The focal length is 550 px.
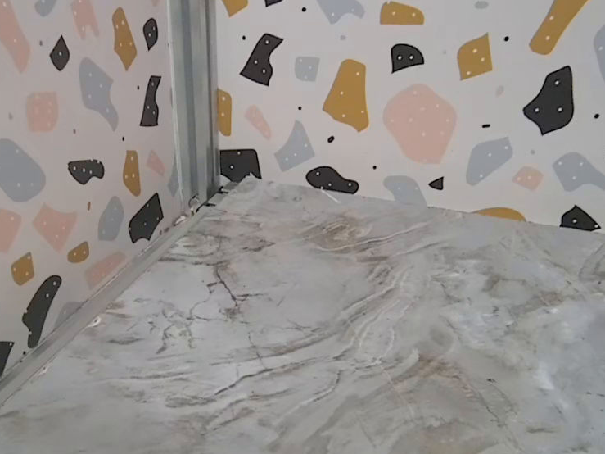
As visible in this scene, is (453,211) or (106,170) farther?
(453,211)

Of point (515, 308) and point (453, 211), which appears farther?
point (453, 211)

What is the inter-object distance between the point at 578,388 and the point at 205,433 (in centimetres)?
19.8

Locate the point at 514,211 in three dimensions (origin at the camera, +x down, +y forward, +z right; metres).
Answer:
(-0.005, 0.517, 0.169)

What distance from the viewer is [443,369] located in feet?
1.063

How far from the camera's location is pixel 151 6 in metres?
0.485

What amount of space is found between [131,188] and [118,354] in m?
0.207

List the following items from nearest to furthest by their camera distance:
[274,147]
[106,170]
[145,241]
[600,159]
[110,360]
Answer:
[110,360]
[106,170]
[600,159]
[145,241]
[274,147]

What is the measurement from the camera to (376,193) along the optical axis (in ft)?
1.796

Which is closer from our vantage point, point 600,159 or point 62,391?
point 62,391

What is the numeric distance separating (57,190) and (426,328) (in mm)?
275

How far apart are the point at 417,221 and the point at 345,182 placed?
9.5 centimetres

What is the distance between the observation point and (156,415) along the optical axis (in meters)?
0.273

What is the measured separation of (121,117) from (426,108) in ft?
0.828

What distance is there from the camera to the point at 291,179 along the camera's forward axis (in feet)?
1.862

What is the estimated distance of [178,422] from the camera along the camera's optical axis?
0.271m

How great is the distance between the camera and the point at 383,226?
47.2cm

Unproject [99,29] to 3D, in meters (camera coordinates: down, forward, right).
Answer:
(-0.138, 0.428, -0.157)

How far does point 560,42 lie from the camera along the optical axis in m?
0.467

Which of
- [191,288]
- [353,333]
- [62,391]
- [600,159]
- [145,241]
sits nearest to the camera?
[62,391]

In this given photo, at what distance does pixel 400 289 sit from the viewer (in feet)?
1.287

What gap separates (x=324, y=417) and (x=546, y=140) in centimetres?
30.7

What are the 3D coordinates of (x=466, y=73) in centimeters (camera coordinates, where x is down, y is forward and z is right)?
(-10.5, 49.1, 11.9)
